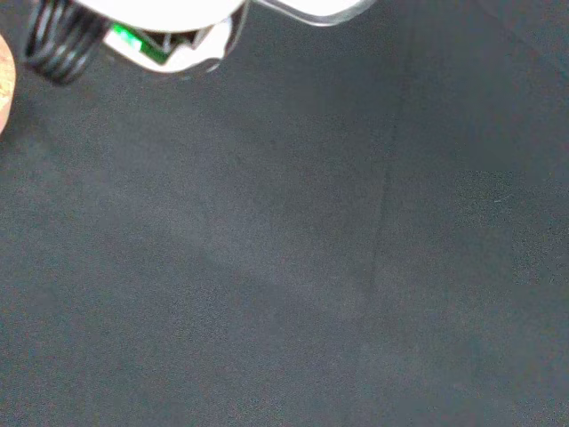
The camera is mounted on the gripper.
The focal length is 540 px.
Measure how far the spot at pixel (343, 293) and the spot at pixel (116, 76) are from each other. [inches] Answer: Around 7.7 in
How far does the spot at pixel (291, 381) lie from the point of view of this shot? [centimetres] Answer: Around 31.3 cm
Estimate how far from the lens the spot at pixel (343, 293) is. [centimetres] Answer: Around 35.6 cm
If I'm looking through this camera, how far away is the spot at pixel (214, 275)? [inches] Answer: Around 12.3 in
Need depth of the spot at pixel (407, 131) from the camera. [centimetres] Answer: Around 45.1 cm
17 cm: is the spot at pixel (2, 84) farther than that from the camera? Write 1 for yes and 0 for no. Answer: 1
